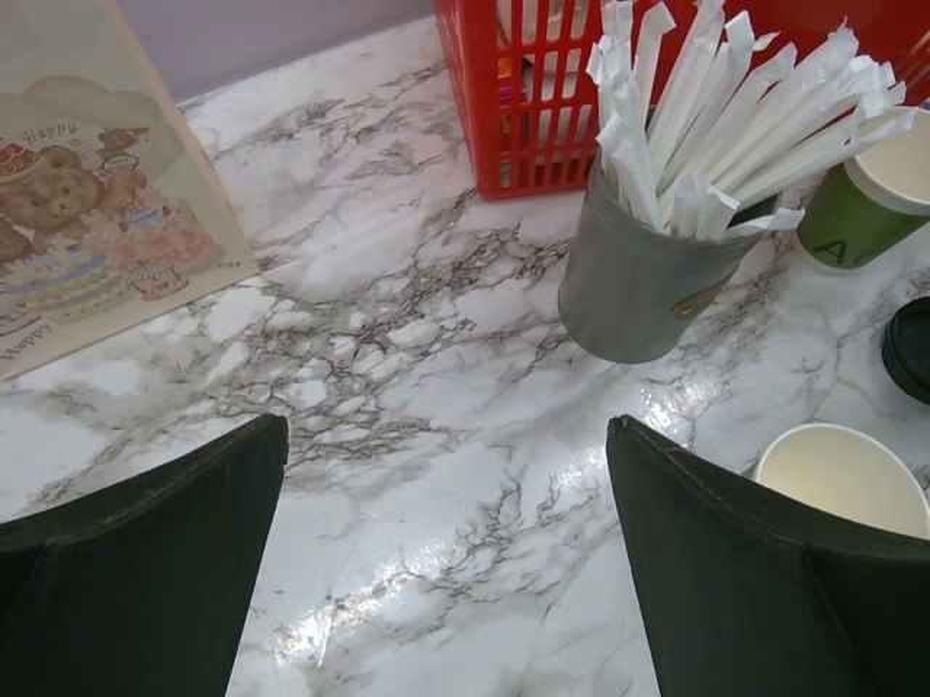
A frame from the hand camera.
Between the grey cup at (637, 283) and the black lid at (906, 349), the end-of-arm tool is nearest to the grey cup.
